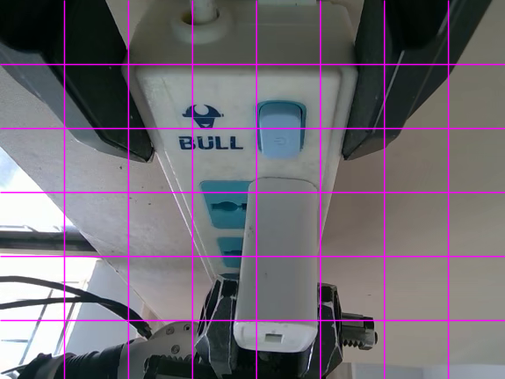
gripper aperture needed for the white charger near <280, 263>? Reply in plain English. Just about 2.2 centimeters.
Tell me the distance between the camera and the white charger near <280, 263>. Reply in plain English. 9.8 centimeters or so.
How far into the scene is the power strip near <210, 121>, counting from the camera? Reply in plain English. Roughly 9.5 centimeters from the viewpoint.
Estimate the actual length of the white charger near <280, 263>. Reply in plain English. 5.4 centimeters or so.
